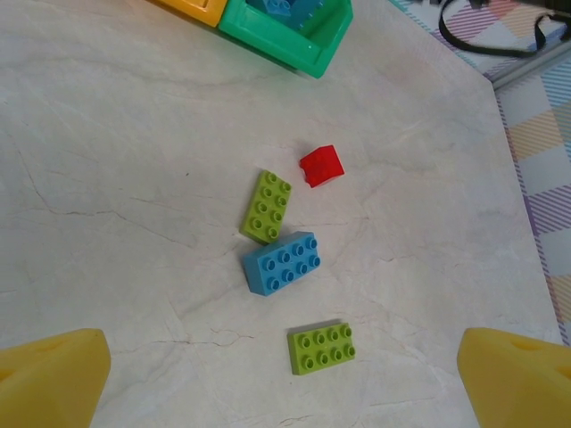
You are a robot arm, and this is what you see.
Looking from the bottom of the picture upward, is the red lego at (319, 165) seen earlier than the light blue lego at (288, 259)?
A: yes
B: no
B

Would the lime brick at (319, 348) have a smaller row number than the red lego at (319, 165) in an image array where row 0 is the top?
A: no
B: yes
A

